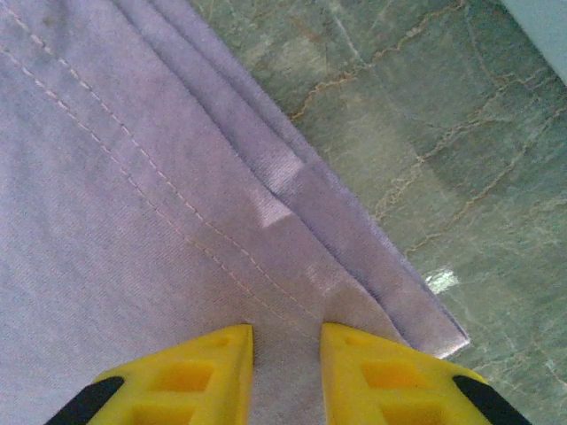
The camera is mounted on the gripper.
- How far is the spot at (x=51, y=166) from me, looking through this camera? Say it as you would aloud.
- Eight centimetres.
- Distance of the spot at (x=331, y=172) from the lens? Say it as you would aloud.
- Eight centimetres.
- Between the spot at (x=102, y=180) and the spot at (x=430, y=399), how far is it? Say it as you would aloud.
- Eight centimetres.
- Distance of the spot at (x=38, y=45) from camera < 17 centimetres? Answer yes or no.
- Yes.
- Please tell me whether the spot at (x=102, y=180) or the spot at (x=430, y=399) is farther from the camera.
- The spot at (x=102, y=180).
- How far does the camera sit from the spot at (x=14, y=57)? Say it as you would aloud.
- Seven centimetres.
- What's the distance from my viewpoint to the spot at (x=49, y=74)? Say it as you would aloud.
- Eight centimetres.
